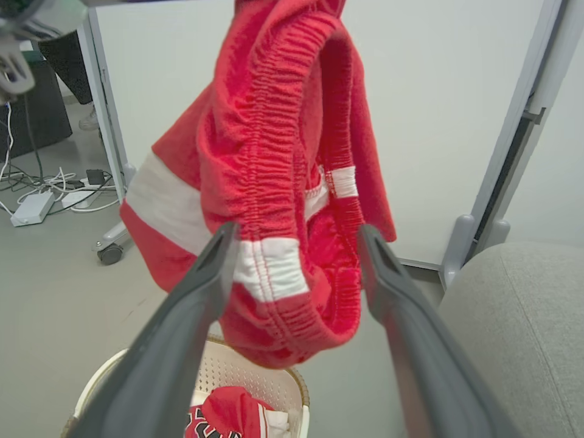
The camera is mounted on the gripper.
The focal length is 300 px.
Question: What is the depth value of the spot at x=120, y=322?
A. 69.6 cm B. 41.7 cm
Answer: A. 69.6 cm

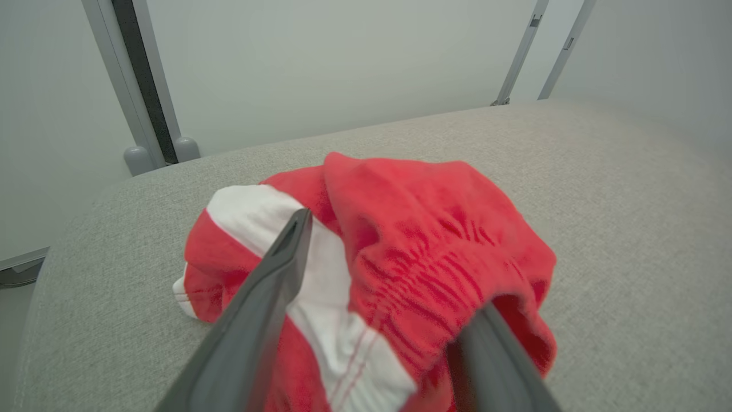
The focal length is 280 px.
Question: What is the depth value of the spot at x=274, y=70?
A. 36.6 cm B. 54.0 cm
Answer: B. 54.0 cm

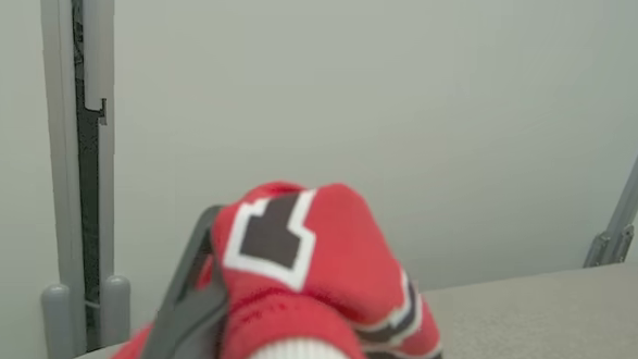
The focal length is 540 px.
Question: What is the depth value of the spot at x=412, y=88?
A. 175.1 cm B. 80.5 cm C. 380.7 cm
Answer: B. 80.5 cm

